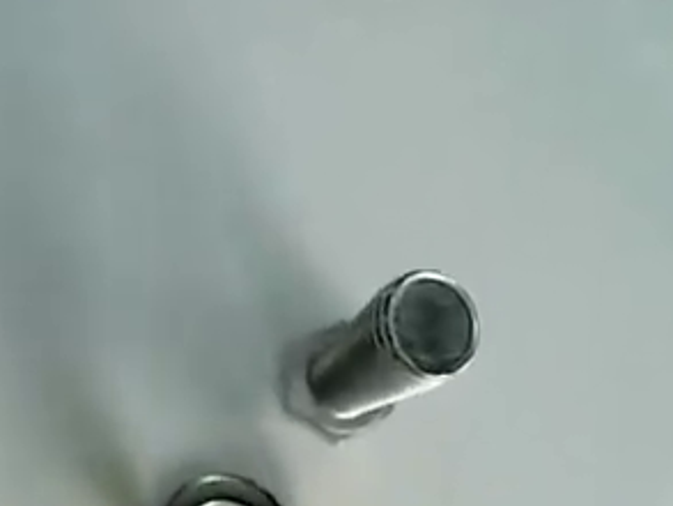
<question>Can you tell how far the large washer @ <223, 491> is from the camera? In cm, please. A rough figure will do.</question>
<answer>Roughly 12 centimetres from the viewpoint.</answer>
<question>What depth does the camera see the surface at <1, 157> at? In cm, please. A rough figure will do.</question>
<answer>14 centimetres.</answer>
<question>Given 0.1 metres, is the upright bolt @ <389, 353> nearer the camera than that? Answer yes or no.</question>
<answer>Yes.</answer>
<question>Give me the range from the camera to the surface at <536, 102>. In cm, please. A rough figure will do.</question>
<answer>Maybe 22 centimetres.</answer>
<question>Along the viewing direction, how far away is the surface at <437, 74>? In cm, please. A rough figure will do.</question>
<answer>The surface at <437, 74> sits about 20 centimetres away.</answer>
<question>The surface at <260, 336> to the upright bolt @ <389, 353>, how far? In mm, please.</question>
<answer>69 millimetres or so.</answer>
